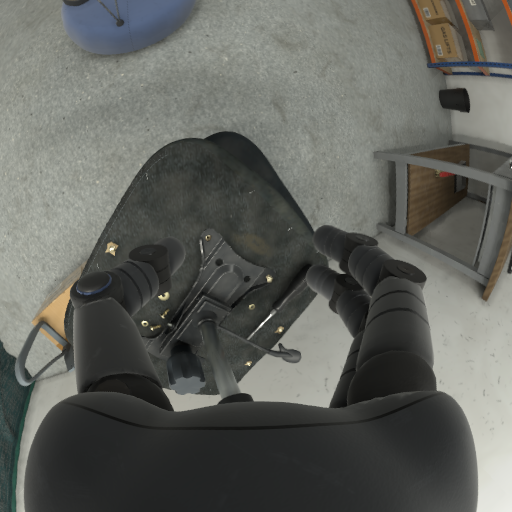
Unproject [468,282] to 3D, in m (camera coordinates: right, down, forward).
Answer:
(1.157, 0.144, 0.816)

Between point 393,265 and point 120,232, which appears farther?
point 120,232

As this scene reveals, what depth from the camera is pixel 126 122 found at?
0.65 metres

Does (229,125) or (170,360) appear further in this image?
(229,125)

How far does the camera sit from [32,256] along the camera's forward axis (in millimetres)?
662

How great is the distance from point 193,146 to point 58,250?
0.90 meters

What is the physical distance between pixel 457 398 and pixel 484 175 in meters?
0.90

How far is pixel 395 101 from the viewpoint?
1041 millimetres

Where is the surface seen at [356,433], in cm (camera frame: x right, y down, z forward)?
(1.6, 2.8, 2.5)

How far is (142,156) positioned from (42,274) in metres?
0.74

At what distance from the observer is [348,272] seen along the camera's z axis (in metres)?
0.13

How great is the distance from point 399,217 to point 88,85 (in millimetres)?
1739

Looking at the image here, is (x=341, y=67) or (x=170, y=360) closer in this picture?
(x=170, y=360)

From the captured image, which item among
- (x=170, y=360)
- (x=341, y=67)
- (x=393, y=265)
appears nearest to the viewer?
(x=393, y=265)

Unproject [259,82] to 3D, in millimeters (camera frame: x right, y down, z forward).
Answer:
(15, -756, 767)

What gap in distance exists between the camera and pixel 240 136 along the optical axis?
42.2cm

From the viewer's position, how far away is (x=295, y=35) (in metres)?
0.69

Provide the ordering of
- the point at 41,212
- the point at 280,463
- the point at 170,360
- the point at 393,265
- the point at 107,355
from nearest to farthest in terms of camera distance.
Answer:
the point at 280,463
the point at 107,355
the point at 393,265
the point at 170,360
the point at 41,212

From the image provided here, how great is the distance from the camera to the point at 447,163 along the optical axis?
0.71 m

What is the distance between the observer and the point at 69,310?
1.044 ft

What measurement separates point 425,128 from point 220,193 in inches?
76.32

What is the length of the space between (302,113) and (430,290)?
3.565 feet

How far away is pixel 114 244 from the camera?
0.32m
